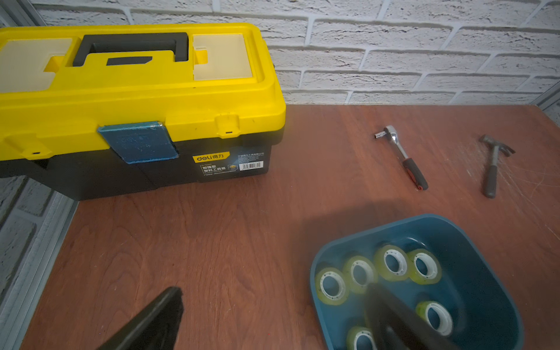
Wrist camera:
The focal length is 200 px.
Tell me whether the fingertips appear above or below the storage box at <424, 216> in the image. below
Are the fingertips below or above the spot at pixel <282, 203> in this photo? below
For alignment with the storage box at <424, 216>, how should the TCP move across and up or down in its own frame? right: 223 mm, down: 91 mm
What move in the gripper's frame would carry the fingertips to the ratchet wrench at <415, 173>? right: 282 mm, down: 81 mm, forward: 297 mm
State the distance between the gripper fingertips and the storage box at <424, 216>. 299 mm
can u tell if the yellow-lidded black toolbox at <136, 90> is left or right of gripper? left
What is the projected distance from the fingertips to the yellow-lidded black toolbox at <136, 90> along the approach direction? 164 mm
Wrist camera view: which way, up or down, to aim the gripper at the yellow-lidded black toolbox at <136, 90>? up
